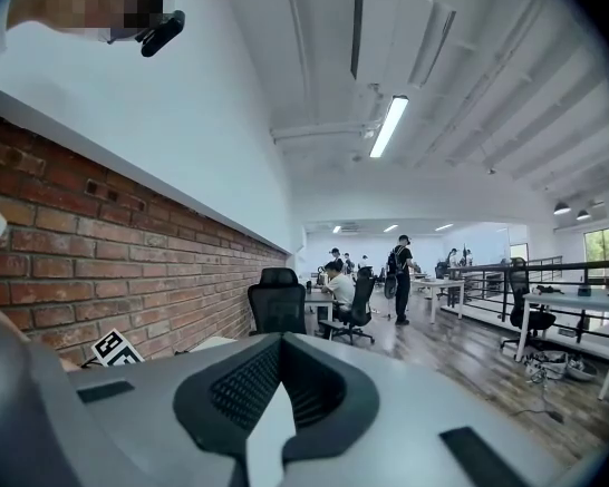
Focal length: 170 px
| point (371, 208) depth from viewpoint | 125.7 inches |
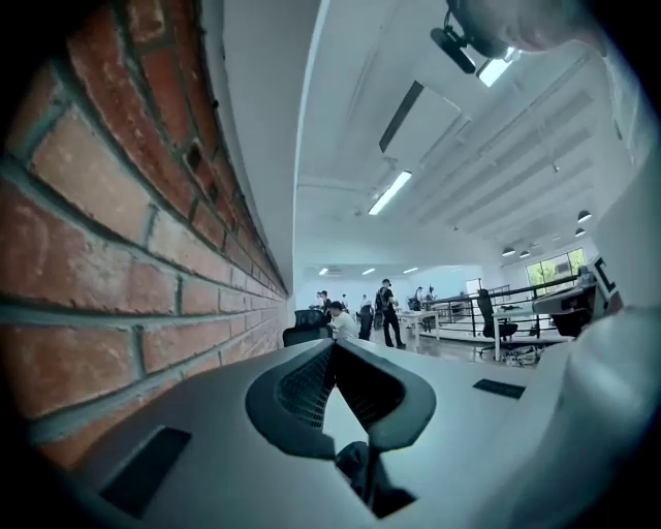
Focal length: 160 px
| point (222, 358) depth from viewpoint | 9.2 inches |
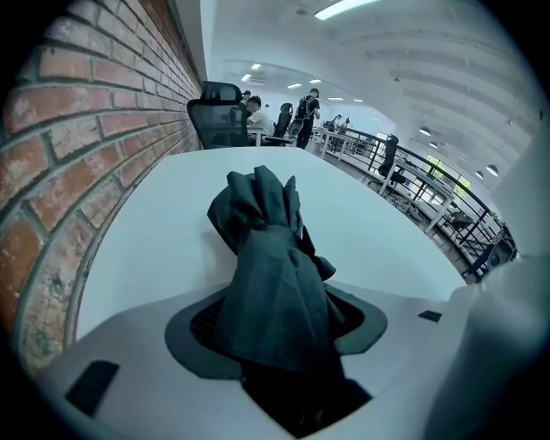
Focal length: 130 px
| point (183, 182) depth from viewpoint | 9.6 inches |
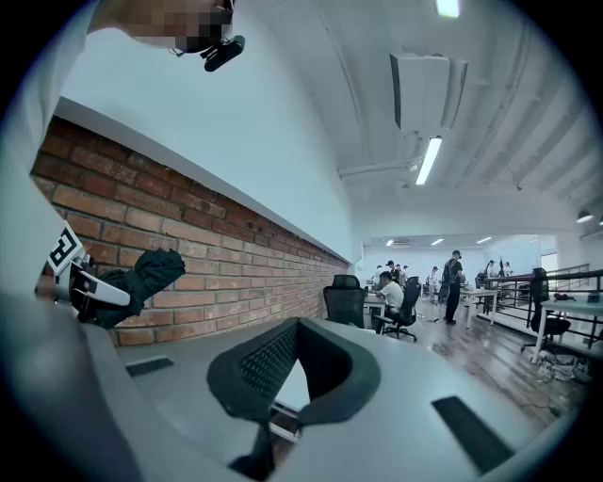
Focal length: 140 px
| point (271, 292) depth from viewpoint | 32.7 inches |
